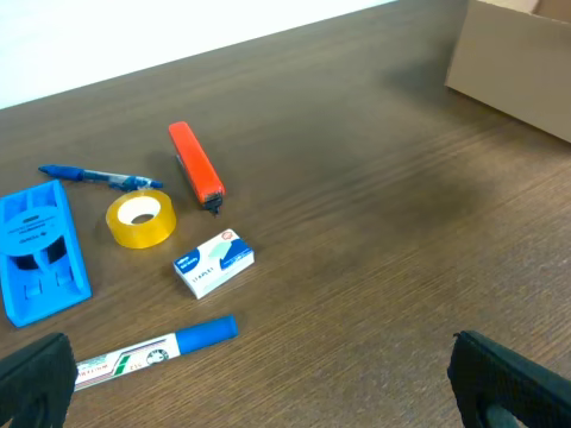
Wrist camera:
[request] If I'm looking through this camera, how far away is the point at (351, 225)?
1. 46cm
2. 32cm
[reply] 2. 32cm
[request] If I'm looking through this camera, how far away is the point at (311, 367)?
1. 236cm
2. 24cm
3. 51cm
4. 109cm
[reply] 2. 24cm
[request] If I'm looking through this camera, how far away is the point at (231, 291)?
1. 28cm
2. 16cm
[reply] 1. 28cm
[request] If I'm looking through this camera, how far away is the point at (529, 350)?
1. 8cm
2. 11cm
3. 24cm
4. 16cm
[reply] 3. 24cm
[request] If I'm looking through this camera, how far away is the point at (558, 241)?
1. 15cm
2. 30cm
3. 61cm
[reply] 2. 30cm
[request] If I'm looking through this camera, how far away is the point at (32, 138)?
1. 44cm
2. 77cm
[reply] 1. 44cm
[request] how far is it the point at (117, 94) to the point at (351, 225)
1. 70cm
2. 39cm
[reply] 2. 39cm
[request] Estimate depth: the point at (117, 94).
1. 28cm
2. 96cm
3. 52cm
4. 15cm
[reply] 3. 52cm
